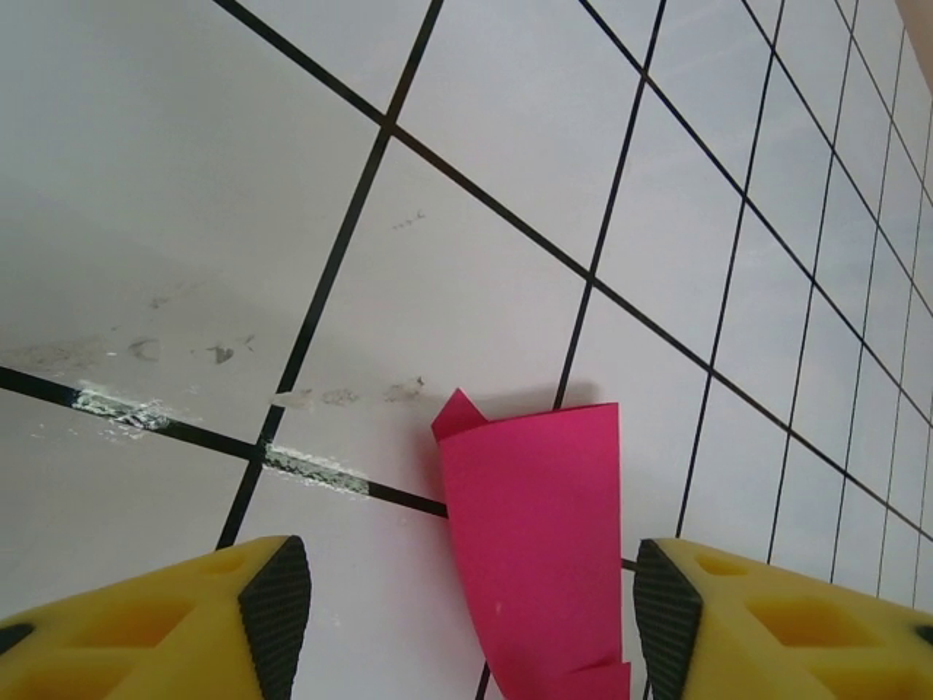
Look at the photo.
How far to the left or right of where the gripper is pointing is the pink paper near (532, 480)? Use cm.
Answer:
right by 2.1 cm
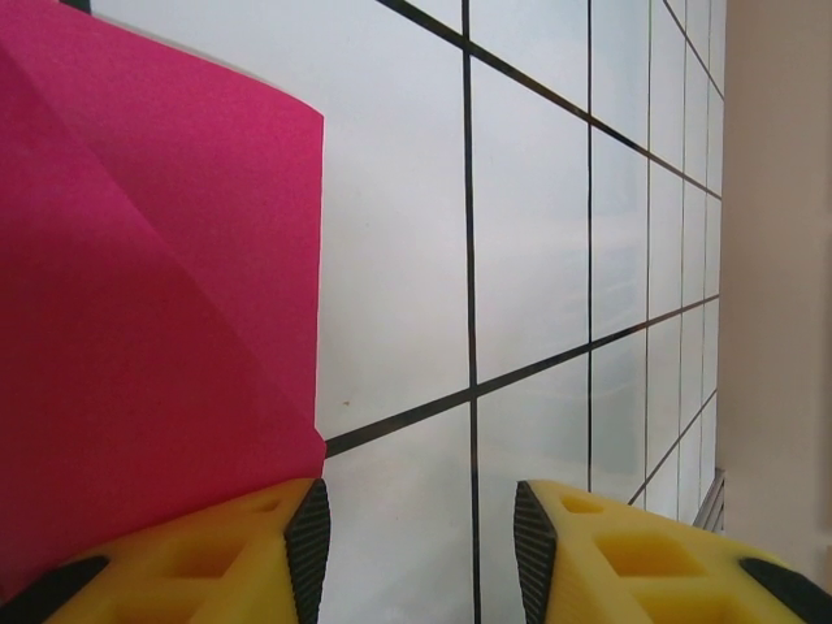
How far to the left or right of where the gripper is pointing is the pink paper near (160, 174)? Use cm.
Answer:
left by 3.9 cm
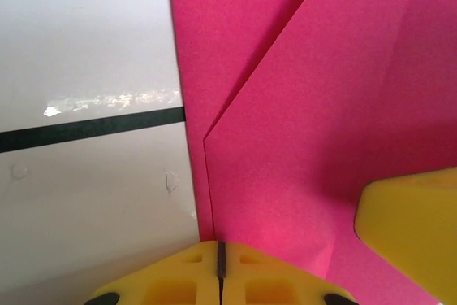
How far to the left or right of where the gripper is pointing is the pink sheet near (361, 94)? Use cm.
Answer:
right by 5.2 cm
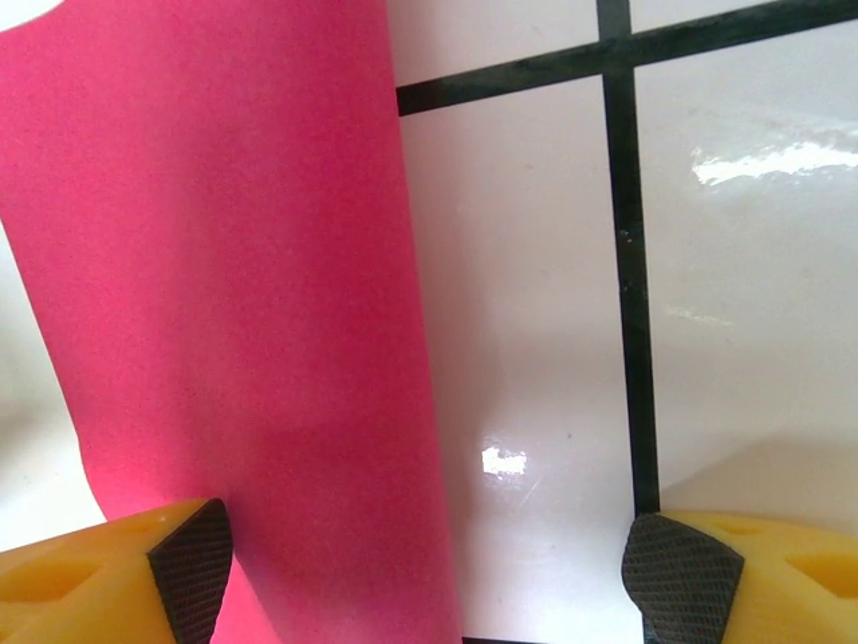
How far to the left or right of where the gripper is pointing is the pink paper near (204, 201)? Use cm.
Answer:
left by 3.4 cm
